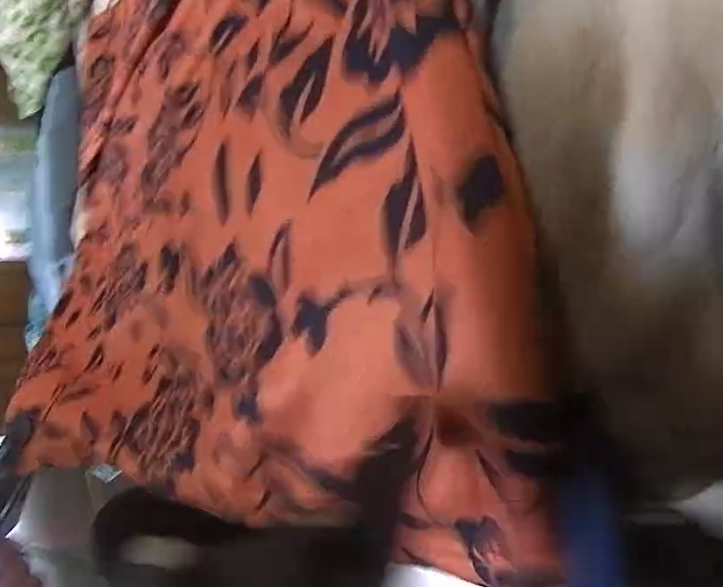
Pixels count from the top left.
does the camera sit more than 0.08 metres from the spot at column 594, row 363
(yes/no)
Yes.
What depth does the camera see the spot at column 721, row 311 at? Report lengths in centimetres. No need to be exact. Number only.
7
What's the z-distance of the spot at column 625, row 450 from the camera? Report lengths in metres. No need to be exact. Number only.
0.09
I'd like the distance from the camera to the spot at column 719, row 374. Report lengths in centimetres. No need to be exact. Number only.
7
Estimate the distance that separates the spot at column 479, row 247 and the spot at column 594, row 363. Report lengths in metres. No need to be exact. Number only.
0.03
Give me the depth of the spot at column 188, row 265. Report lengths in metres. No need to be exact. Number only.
0.25
